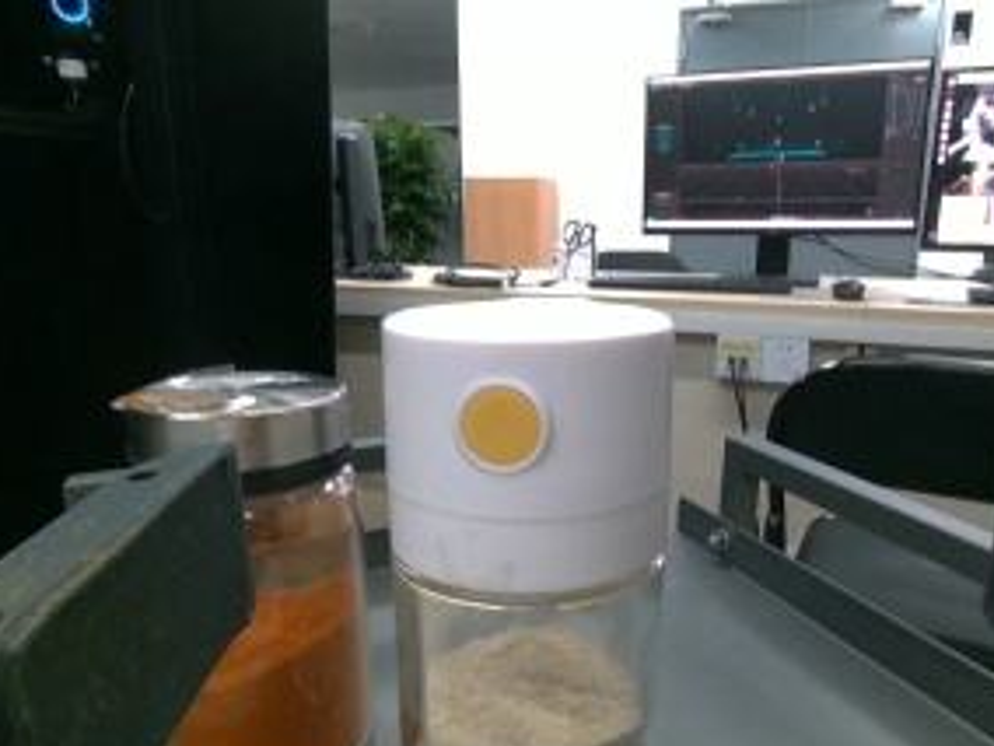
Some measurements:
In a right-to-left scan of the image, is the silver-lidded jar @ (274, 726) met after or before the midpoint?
after
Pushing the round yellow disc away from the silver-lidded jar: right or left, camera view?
right
